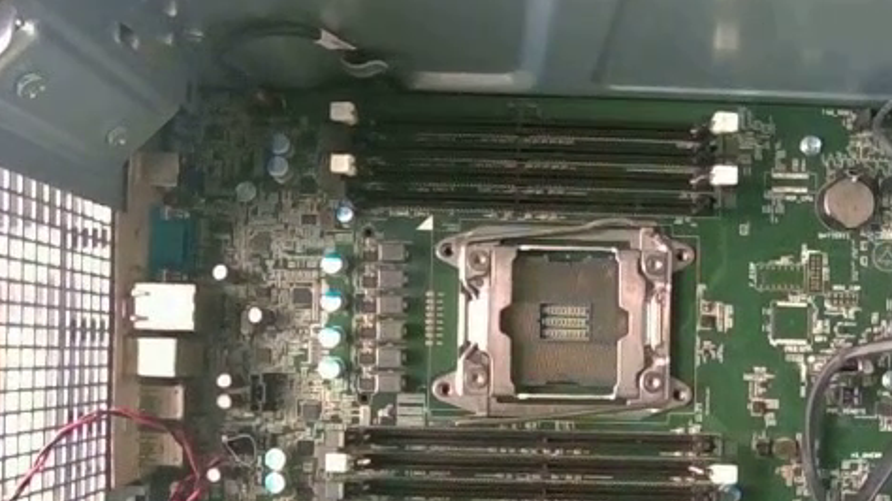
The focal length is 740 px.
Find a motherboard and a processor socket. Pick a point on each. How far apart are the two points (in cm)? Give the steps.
Motherboard: at (516, 336), depth ~ 29.9 cm
Processor socket: at (563, 311), depth ~ 30.0 cm
Gap across the image ~ 2.1 cm
Depth gap = 30.0 - 29.9 = 0.1 cm
Total distance = sqrt(gap across the image**2 + depth gap**2) = sqrt(2.1**2 + 0.1**2) = 2.1 cm
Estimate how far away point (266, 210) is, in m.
0.302
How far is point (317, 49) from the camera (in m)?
0.263
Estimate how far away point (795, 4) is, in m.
0.225
